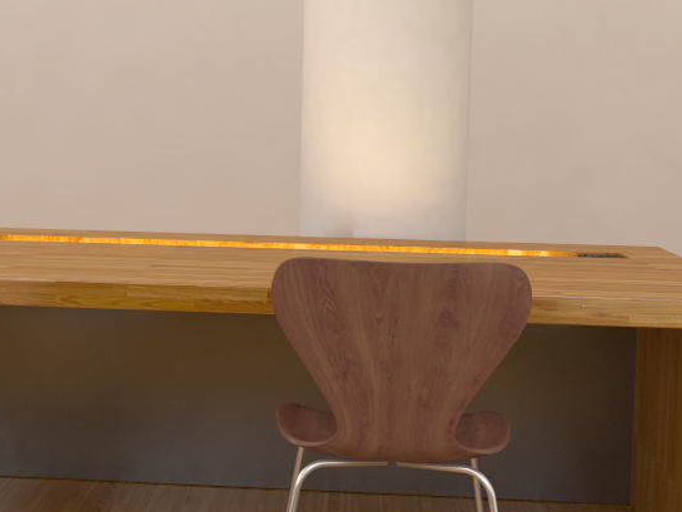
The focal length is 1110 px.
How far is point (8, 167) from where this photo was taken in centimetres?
441

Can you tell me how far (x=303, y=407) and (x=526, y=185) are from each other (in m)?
2.60

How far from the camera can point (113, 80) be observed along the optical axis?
14.3 ft

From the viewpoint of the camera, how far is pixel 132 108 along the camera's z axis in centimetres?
437

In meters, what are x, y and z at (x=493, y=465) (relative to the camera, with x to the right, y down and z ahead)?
(0.36, 0.49, 2.69)

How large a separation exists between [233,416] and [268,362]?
16 centimetres

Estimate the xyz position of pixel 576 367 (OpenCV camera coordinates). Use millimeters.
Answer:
(547, 258, 2655)

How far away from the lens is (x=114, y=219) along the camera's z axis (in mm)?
4435

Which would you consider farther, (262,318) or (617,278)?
(262,318)

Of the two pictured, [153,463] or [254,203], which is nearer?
[153,463]

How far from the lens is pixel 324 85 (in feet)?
8.84

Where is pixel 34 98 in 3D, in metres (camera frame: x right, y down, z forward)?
(-1.23, -0.63, 4.37)

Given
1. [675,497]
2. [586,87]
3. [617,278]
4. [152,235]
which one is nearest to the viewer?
[617,278]

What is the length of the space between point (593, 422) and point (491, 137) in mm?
1910

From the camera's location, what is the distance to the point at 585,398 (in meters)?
2.66

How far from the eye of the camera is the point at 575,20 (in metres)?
4.32

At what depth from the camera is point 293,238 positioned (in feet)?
8.54

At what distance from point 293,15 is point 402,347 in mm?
2864

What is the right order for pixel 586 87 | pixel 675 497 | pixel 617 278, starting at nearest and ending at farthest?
pixel 617 278 < pixel 675 497 < pixel 586 87

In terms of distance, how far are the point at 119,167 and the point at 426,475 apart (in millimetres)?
2211

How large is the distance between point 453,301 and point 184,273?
1.86 ft

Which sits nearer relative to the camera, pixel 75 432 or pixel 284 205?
pixel 75 432

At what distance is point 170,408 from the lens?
2.68 m
